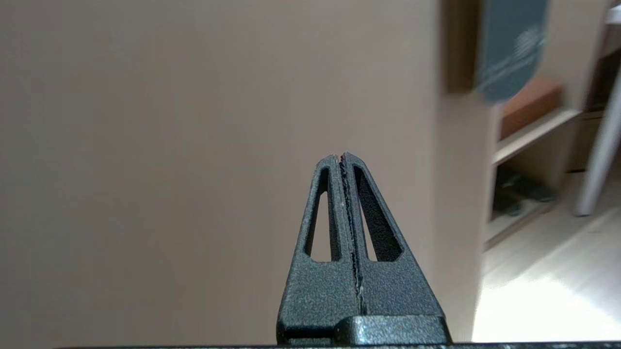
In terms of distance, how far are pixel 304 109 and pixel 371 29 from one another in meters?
0.097

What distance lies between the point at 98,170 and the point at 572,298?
125.3 cm

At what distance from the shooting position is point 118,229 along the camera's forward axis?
30.0 cm

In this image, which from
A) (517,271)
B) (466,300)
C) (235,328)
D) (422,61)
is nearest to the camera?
(422,61)

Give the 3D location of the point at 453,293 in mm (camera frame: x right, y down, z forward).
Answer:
(289, 226, 635)

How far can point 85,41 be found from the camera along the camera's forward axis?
8.67 inches

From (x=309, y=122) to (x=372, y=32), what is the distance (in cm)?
10.4

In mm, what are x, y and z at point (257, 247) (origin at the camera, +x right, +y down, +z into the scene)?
(-63, 79, 377)

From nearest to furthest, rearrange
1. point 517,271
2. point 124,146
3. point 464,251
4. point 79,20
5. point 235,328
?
1. point 79,20
2. point 124,146
3. point 235,328
4. point 464,251
5. point 517,271

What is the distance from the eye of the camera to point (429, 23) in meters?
0.314

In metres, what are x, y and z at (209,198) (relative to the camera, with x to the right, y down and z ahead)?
(-0.101, 0.017, 0.320)

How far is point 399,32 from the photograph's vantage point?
1.009 feet

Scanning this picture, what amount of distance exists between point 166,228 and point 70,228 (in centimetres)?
7.9

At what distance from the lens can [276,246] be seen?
388mm

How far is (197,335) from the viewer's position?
0.410 metres

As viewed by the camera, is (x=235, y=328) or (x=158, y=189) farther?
(x=235, y=328)

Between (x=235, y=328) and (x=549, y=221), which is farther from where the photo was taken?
(x=549, y=221)

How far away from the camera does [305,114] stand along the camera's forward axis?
1.032 ft

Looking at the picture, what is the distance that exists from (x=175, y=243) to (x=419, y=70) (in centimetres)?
31.8

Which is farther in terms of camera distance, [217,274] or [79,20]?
[217,274]

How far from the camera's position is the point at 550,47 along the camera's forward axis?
92.6 cm

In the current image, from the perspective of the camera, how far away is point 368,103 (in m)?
0.335

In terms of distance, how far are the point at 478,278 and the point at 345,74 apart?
548mm
